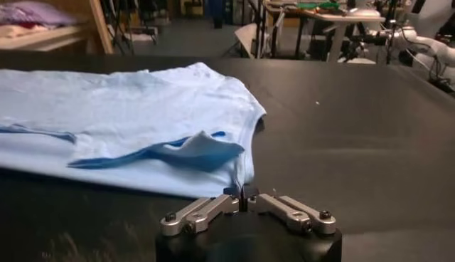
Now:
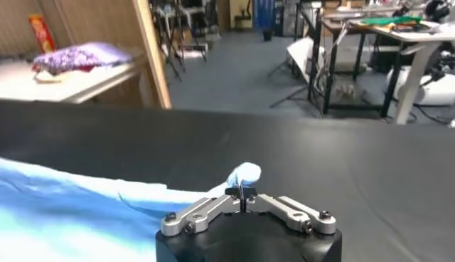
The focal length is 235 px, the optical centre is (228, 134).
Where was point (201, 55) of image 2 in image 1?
[151, 38]
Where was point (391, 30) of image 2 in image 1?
[316, 12]
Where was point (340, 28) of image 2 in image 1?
[278, 12]
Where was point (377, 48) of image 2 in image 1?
[314, 37]
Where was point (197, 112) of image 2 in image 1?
[146, 55]
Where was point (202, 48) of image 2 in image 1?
[151, 31]
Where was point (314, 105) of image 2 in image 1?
hidden
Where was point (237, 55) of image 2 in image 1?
[188, 40]
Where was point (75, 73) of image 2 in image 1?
[13, 28]
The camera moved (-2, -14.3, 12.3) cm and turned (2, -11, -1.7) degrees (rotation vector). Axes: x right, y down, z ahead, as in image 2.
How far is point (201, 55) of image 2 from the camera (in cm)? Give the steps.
Match in image 1: (151, 38)
Lens distortion: small
Corrected for the turn = (151, 38) rotated by (-2, 11, 1.7) degrees = (202, 50)
Disparity in y = 50 - 55 = -5 px, too small to triangulate
Depth ≈ 454.7 cm
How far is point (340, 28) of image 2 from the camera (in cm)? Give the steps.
Match in image 1: (278, 12)
Lens distortion: small
Corrected for the turn = (278, 12) rotated by (-2, 11, 1.7) degrees = (330, 17)
Disparity in y = 17 - 28 = -11 px
Pixels from centre = 17 - 134 = -117 px
Depth = (focal length · move down - pixels from centre · move ahead) / disparity = (235 · (-14.3) - (-117) · 12.3) / (-11) = (-3360.5 - (-1439.1)) / (-11) = -1921.4 / (-11) = 174.7 cm
